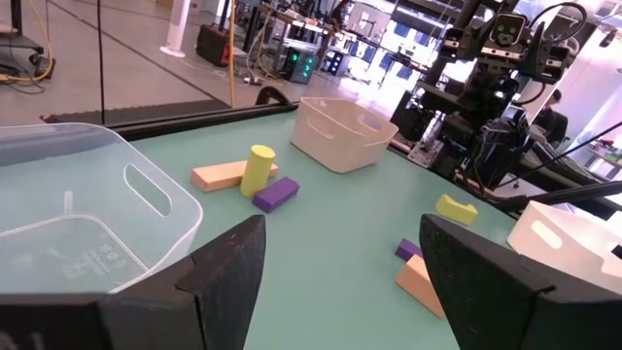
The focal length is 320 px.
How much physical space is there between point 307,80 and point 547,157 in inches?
153.07

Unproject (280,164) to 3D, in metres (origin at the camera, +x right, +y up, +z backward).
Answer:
(-0.052, 0.020, -0.491)

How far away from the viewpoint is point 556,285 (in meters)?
0.060

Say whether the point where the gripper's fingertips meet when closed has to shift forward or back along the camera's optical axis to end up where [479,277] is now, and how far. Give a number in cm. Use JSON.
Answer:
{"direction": "back", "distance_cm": 3.6}

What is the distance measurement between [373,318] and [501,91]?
526 millimetres

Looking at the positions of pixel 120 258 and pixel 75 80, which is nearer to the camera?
pixel 120 258

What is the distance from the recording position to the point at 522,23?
500 mm

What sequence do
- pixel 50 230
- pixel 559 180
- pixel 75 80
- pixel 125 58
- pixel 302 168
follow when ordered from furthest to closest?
1. pixel 125 58
2. pixel 75 80
3. pixel 559 180
4. pixel 302 168
5. pixel 50 230

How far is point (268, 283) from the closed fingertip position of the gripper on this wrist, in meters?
0.195

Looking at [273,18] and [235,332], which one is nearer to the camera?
[235,332]

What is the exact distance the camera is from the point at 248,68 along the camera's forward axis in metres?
4.102

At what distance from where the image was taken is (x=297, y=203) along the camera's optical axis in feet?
1.363

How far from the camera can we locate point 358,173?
0.576 m

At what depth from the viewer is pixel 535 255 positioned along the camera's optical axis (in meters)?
0.499

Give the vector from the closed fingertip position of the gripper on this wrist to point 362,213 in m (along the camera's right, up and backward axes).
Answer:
(0.061, -0.032, -0.346)

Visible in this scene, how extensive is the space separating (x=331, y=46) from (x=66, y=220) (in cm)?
453.0

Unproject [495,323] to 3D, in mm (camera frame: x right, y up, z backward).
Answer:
(40, -32, -69)

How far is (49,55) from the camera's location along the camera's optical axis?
2.378 metres

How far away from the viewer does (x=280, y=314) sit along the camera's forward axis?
25.8cm

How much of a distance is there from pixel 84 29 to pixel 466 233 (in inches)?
173.46

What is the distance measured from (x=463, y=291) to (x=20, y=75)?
9.390 ft

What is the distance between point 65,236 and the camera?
0.798 feet

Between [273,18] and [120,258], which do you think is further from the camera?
[273,18]

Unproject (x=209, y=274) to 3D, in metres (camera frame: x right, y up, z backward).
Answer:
(-0.022, -0.020, -0.065)

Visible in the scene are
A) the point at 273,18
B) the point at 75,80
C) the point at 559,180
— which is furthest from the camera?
the point at 273,18

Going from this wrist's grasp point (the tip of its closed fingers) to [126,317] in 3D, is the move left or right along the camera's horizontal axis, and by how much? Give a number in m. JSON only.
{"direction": "left", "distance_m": 0.034}

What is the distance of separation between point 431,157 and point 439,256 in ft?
2.213
